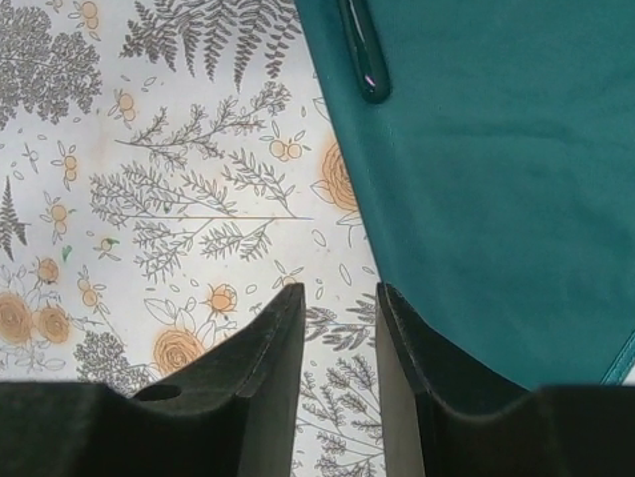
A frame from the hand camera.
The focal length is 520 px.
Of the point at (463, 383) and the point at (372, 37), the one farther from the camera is the point at (372, 37).
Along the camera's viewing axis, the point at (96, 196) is 34.5 centimeters out.
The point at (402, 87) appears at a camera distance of 25.6 centimeters.
